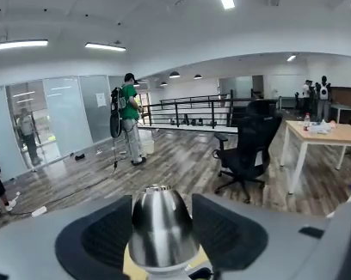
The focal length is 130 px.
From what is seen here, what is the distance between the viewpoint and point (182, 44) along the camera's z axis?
3.480m

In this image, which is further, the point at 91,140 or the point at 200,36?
the point at 91,140

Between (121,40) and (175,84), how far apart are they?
3773mm

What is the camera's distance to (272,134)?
3.891 feet

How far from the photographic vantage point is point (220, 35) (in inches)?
114.77

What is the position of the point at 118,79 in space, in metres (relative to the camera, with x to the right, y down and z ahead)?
(-2.250, -2.414, 4.521)

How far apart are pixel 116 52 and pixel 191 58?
122.11 inches

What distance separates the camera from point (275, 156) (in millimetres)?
2340

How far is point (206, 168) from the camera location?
2.275 metres

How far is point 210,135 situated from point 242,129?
273.2 centimetres

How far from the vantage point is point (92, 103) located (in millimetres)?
3792

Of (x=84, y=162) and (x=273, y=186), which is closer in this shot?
(x=273, y=186)

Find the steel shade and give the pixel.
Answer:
[159, 229]

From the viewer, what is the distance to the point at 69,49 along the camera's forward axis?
276.2 centimetres

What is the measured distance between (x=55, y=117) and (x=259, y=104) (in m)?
4.618

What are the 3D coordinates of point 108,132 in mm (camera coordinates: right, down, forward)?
(-2493, -282, 4409)

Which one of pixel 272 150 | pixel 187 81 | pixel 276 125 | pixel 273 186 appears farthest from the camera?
pixel 187 81

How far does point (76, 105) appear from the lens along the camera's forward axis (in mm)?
3342
